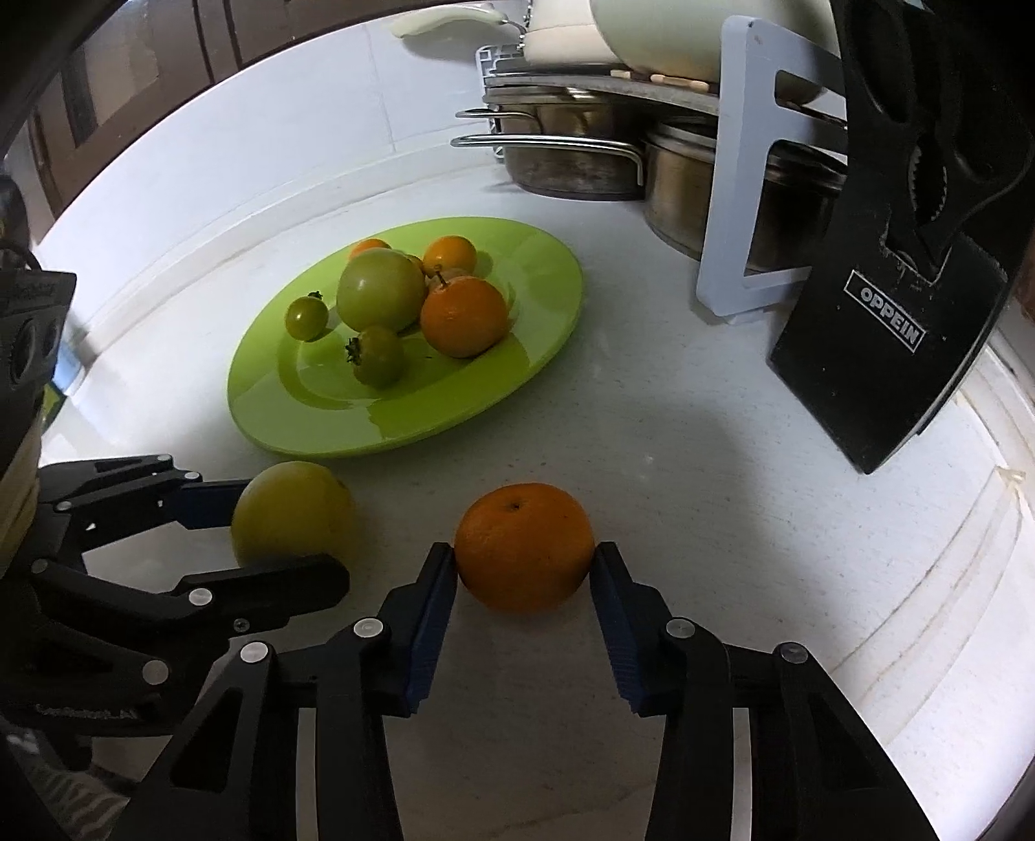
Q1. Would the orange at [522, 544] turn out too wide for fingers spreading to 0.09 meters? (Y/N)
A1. N

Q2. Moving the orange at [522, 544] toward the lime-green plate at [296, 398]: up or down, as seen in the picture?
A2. Up

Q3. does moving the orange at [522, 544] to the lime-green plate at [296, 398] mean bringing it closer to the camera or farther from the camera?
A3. Farther

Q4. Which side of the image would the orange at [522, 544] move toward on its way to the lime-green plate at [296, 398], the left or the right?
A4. Left

